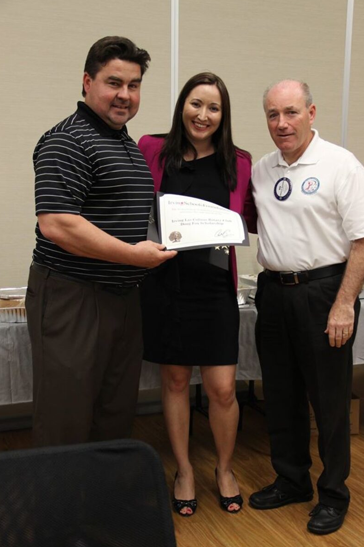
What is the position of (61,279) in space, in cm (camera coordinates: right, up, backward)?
(-37, -2, -182)

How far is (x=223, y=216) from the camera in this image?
2040 millimetres

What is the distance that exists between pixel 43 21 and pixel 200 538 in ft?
8.52

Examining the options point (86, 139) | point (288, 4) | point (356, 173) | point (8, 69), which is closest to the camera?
point (86, 139)

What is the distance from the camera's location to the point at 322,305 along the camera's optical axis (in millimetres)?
2197

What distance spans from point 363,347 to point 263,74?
1.78m

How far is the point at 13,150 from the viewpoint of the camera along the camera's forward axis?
3.16 meters

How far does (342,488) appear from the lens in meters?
2.34

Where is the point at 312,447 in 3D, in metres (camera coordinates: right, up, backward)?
(0.69, -0.92, -3.16)

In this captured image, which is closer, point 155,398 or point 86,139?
point 86,139

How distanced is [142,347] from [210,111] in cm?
89

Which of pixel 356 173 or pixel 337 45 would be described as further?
pixel 337 45

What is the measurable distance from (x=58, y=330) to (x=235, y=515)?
1160 mm

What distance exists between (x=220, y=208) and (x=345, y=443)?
1.04 metres

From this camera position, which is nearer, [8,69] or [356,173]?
[356,173]

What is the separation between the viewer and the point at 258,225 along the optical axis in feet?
7.69

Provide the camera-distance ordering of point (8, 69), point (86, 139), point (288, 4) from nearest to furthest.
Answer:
point (86, 139)
point (8, 69)
point (288, 4)

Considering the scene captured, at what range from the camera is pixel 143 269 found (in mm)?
1974

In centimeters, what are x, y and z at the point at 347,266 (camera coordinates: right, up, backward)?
(59, 2, -213)

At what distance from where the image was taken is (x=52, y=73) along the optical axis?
10.4ft

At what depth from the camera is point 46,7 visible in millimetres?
3109

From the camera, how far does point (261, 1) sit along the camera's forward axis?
11.7 ft

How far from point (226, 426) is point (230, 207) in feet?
2.91
